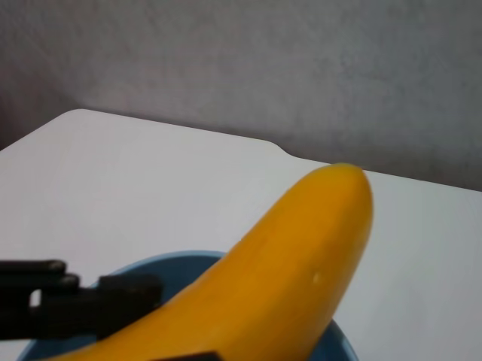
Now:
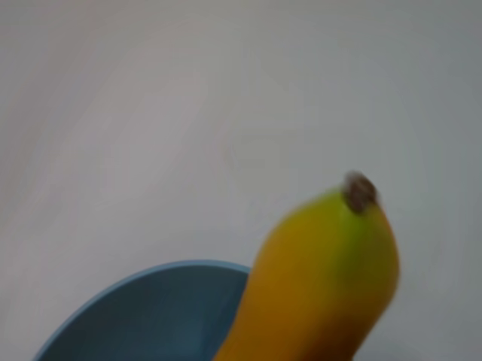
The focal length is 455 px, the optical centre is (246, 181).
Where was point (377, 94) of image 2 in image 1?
[452, 276]
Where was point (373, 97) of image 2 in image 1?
[448, 278]
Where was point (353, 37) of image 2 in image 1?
[427, 219]
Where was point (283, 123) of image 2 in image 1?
[364, 285]
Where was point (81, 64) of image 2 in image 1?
[178, 193]
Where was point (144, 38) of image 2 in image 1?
[236, 181]
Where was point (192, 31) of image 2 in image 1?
[279, 184]
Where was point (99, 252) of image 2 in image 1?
out of view
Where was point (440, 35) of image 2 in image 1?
out of view
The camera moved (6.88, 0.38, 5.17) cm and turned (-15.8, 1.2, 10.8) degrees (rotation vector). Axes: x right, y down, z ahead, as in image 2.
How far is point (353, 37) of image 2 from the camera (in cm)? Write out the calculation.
In image 1: (427, 219)
Lens distortion: small
Corrected for the turn = (427, 219) rotated by (15.8, -1.2, -10.8) degrees = (412, 59)
Shift in x = 412 - 353 = 59 px
Pixels from centre = 412 - 246 = 166 px
Depth = (focal length × move right - pixels from centre × move ahead) / shift = (455 × 6.88 - 166 × 5.17) / 59 = (3130.4 - 858.22) / 59 = 2272.18 / 59 = 38.5 cm
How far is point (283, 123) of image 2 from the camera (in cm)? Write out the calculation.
In image 1: (364, 285)
Lens distortion: small
Corrected for the turn = (364, 285) rotated by (15.8, -1.2, -10.8) degrees = (357, 136)
Shift in x = 357 - 283 = 74 px
Pixels from centre = 357 - 246 = 111 px
Depth = (focal length × move right - pixels from centre × move ahead) / shift = (455 × 6.88 - 111 × 5.17) / 74 = (3130.4 - 573.87) / 74 = 2556.53 / 74 = 34.5 cm
